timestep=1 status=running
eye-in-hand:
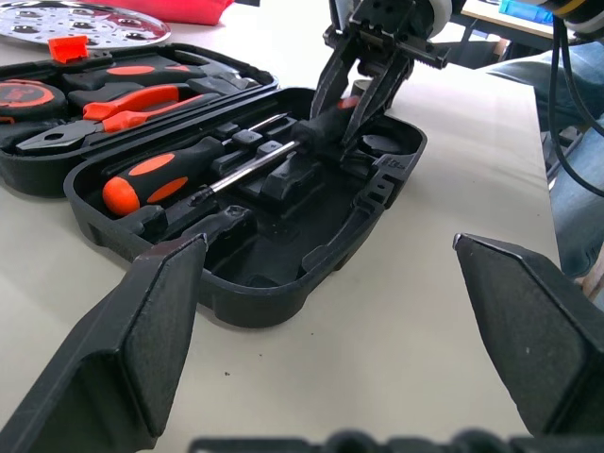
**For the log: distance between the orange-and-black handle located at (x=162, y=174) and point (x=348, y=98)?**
15.9 centimeters

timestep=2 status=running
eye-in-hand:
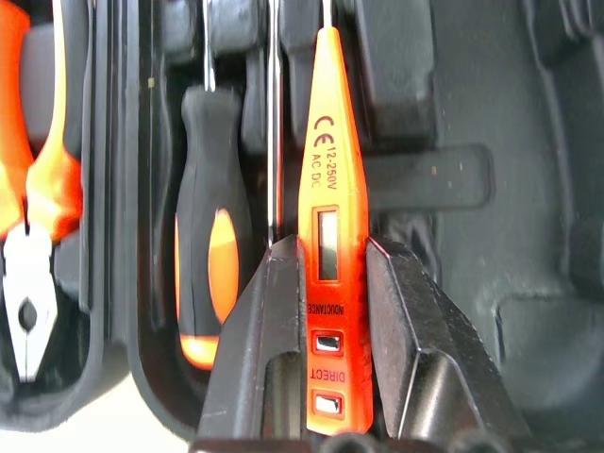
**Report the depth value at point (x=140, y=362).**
10.4 centimeters

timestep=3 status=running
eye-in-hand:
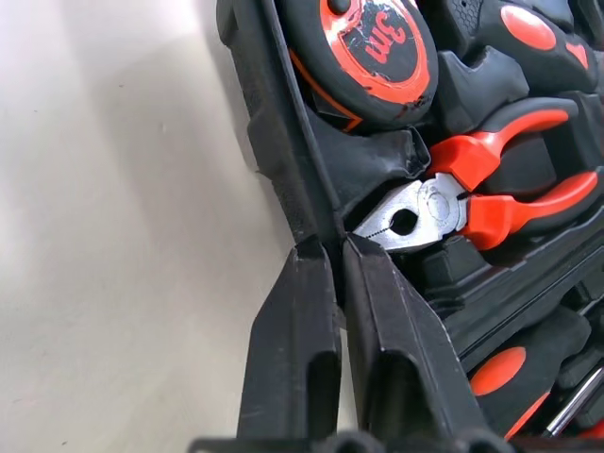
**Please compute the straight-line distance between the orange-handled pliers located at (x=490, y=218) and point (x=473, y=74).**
4.8 centimeters

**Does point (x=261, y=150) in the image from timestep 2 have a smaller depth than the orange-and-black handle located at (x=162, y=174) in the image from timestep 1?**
Yes

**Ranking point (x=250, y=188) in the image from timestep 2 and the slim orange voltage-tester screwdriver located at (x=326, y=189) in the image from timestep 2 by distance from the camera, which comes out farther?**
Point (x=250, y=188) in the image from timestep 2

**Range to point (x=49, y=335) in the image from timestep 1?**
14.1 centimeters

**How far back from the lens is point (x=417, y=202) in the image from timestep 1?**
26.2 centimeters

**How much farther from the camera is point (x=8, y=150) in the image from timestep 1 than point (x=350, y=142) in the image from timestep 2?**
10.3 centimeters

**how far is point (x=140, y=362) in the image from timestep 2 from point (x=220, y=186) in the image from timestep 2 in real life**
5.5 centimeters

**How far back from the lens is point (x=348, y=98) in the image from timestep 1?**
28.7 centimeters

